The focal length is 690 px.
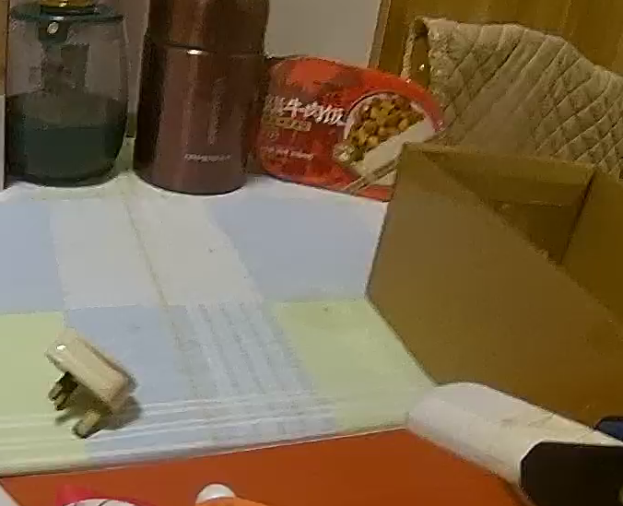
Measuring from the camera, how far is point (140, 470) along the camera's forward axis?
336 millimetres

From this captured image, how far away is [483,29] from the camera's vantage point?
2.651 ft

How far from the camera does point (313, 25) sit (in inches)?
36.67

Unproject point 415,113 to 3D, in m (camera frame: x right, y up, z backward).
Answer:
(0.110, 0.144, -0.700)

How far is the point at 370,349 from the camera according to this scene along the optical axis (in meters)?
0.48

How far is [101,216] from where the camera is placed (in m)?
0.57

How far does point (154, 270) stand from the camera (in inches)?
19.94

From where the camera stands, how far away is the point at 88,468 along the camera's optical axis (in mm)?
328

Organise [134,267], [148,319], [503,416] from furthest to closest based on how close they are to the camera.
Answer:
[134,267], [148,319], [503,416]

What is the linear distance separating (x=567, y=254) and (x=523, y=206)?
0.09 meters

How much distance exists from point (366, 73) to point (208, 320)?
0.35 m

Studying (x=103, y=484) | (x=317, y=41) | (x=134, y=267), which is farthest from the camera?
(x=317, y=41)

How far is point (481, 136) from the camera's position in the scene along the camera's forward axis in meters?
0.85

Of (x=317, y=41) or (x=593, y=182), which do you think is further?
(x=317, y=41)

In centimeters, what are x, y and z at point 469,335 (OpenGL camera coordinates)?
(10.0, -4.8, -42.3)

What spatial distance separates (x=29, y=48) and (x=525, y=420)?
1.636 feet

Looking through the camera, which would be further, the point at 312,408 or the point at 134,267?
the point at 134,267

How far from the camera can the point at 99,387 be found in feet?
1.10

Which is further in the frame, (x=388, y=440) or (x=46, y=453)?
(x=388, y=440)

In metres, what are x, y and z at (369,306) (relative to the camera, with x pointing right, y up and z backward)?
(0.045, -0.040, -0.533)

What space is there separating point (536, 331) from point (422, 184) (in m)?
0.14

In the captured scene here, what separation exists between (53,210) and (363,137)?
31.7 centimetres

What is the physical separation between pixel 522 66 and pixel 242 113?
414 mm
